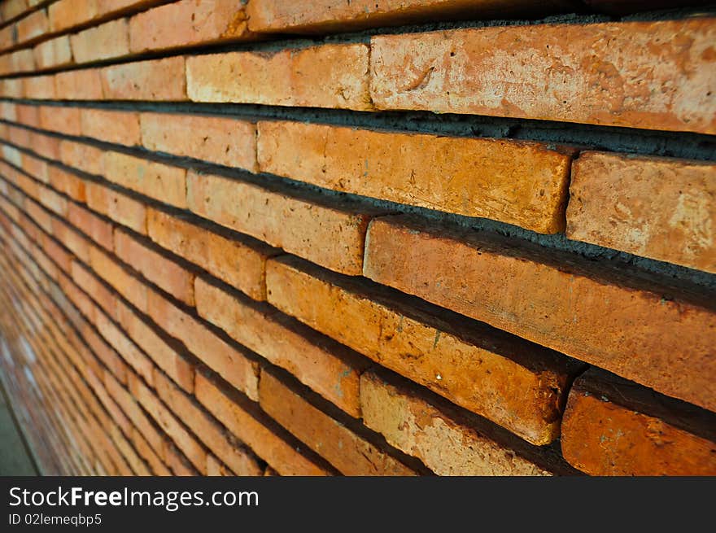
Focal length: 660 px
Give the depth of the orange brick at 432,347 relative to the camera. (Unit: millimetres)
~326mm.
